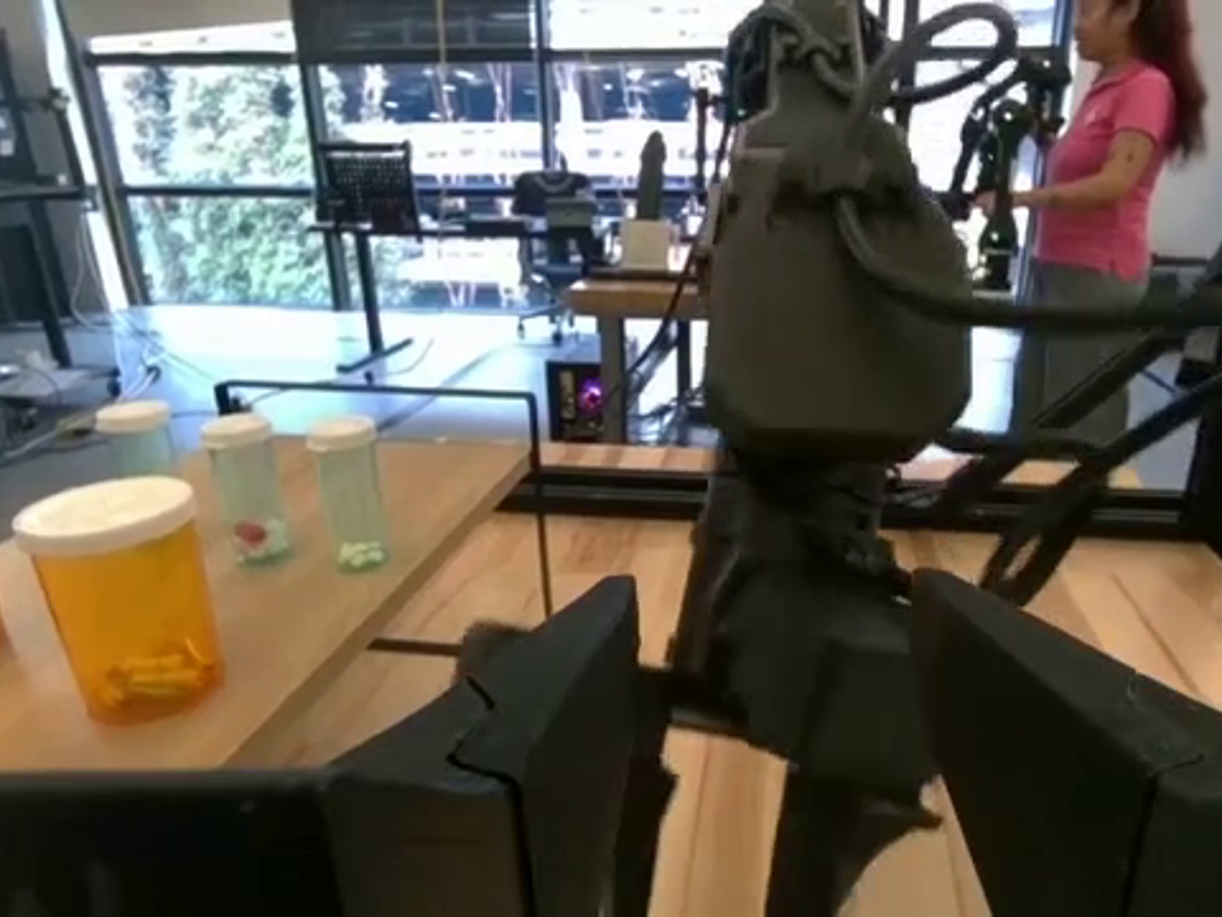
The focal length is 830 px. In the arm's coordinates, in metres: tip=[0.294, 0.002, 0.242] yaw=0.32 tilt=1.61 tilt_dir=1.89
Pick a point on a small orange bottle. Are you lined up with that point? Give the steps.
Small orange bottle: at (108, 536)
Where the gripper would land if lowered straight down: below the image
Error right in the image ≈ -0.176 m
Error up in the image ≈ 0.115 m
Image right, in the arm's axes = (cos(yaw), sin(yaw)) = (cos(0.32), sin(0.32)) = (0.949, 0.315)
Image up, in the arm's axes = (-sin(yaw), cos(yaw)) = (-0.315, 0.949)
Move = error right * image right + error up * image up = -0.176 * (0.949, 0.315) + 0.115 * (-0.315, 0.949) = (-0.203, 0.054) m
Goal = tip + move = (0.294, 0.002) + (-0.203, 0.054) = (0.091, 0.056) m
Distance to move = sqrt((-0.203)^2 + 0.054^2) = 0.210 m
Lined up (within 0.02 m)? 0.210 >= 0.02, so no
